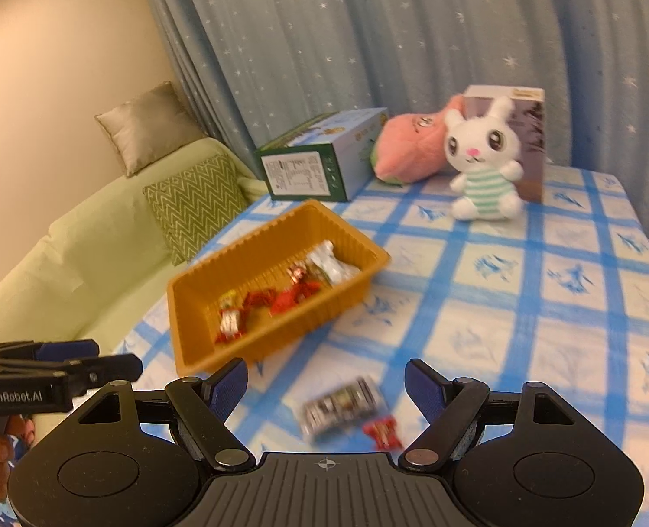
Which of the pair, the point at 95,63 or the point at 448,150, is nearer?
the point at 448,150

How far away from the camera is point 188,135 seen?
139.4cm

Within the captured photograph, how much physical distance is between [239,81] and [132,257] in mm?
900

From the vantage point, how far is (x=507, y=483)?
0.137 feet

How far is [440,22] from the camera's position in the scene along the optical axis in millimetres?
575

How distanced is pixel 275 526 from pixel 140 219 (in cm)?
146.2

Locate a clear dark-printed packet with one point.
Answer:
(342, 406)

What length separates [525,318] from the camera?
312 mm

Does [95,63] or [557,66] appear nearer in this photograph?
[557,66]

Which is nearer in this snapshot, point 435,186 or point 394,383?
point 394,383

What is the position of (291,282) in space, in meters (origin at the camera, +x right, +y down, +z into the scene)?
(-0.049, 0.028, 0.476)

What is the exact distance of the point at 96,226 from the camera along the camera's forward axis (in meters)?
1.12

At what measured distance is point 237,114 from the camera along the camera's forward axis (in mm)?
1379

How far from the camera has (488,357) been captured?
0.29 meters

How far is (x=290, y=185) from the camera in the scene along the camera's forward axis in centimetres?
67.6

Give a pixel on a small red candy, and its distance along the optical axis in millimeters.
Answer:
(383,432), 254 millimeters

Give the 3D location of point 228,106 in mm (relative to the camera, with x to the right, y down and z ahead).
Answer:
(-443, -741, 1345)

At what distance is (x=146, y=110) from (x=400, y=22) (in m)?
1.25

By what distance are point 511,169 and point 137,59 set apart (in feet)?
6.04
